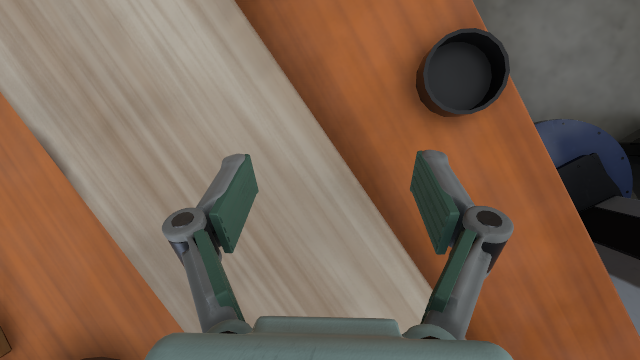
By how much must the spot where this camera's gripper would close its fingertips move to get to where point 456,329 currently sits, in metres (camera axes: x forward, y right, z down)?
(-0.065, 0.030, 0.041)

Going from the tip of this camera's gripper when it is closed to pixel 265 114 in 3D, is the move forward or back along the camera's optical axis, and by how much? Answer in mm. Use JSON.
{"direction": "forward", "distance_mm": 68}

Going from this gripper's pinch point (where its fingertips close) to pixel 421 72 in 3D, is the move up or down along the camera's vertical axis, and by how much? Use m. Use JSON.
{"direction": "up", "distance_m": 0.085}

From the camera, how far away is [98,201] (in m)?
0.224

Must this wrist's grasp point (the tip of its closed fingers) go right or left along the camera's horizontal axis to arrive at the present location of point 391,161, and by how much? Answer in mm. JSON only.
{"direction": "right", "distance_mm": 58}

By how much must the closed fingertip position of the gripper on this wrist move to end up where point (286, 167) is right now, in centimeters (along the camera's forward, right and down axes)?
(7.2, -3.2, -0.9)

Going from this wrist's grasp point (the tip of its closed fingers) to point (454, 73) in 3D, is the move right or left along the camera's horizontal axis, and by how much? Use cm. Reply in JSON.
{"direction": "right", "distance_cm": 10.6}

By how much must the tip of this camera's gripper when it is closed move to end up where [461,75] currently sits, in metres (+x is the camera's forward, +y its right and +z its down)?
(0.087, 0.112, -0.086)

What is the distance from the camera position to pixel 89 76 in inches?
8.32

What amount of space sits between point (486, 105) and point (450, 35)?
60 mm

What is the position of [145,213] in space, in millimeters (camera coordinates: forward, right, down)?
(223, -145, 28)

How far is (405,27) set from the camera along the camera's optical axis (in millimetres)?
226

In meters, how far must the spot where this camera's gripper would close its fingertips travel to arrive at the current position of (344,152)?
0.111

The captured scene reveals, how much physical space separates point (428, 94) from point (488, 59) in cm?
6.3

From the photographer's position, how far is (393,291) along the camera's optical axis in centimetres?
21.5

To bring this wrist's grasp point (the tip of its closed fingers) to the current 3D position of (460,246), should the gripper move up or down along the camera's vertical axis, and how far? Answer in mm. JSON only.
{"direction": "down", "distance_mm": 22}

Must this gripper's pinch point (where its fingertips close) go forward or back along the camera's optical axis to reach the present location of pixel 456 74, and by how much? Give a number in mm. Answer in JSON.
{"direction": "forward", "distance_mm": 87}

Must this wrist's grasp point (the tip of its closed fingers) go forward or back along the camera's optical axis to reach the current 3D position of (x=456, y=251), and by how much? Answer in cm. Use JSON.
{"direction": "back", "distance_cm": 5.4}

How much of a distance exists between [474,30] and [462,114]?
6.2cm

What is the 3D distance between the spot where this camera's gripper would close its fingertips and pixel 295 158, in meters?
0.077
